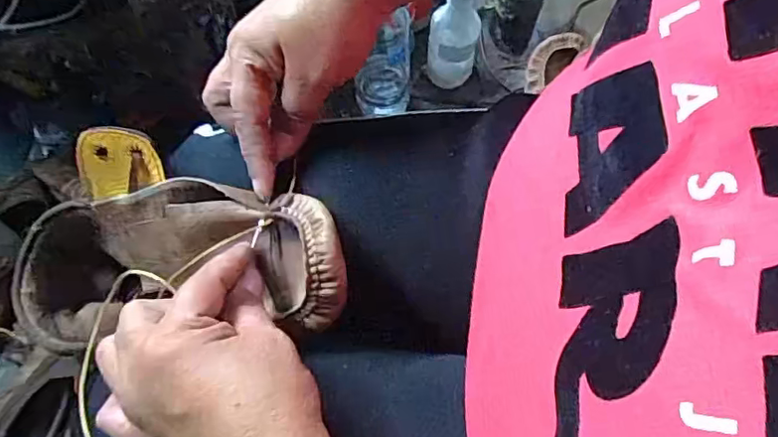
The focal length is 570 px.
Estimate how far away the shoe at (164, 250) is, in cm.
34.1
